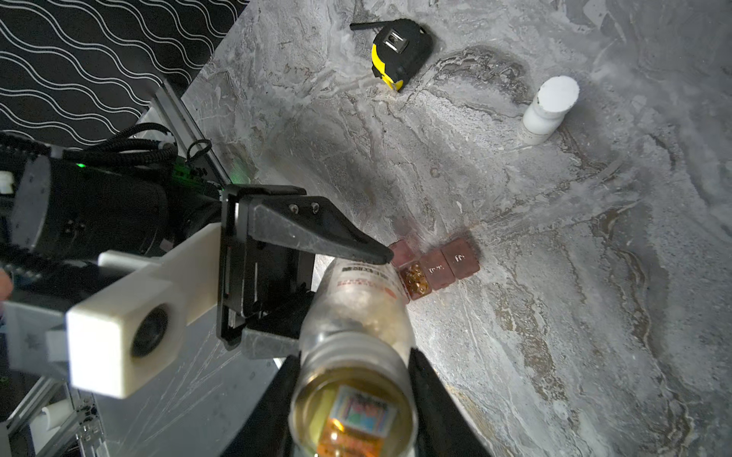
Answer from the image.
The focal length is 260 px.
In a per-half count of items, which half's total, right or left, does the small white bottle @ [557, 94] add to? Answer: right
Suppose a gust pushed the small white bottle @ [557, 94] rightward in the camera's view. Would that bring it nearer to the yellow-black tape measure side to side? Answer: no
